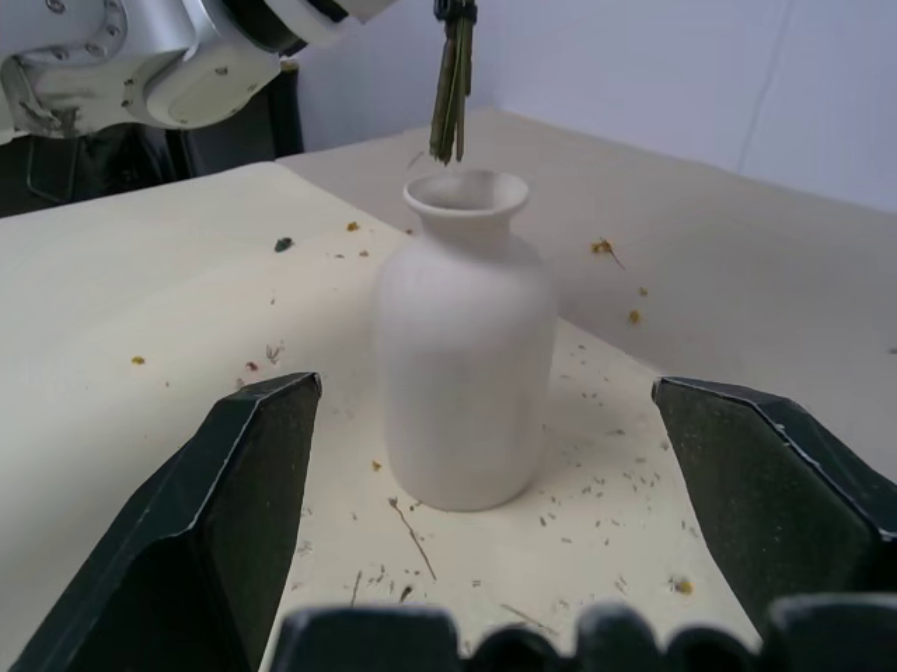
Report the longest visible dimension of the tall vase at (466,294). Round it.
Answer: It's 15 cm long.
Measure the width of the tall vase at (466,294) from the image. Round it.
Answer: Somewhere near 7 cm.
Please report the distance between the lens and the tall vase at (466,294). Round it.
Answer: I'd say 20 cm.
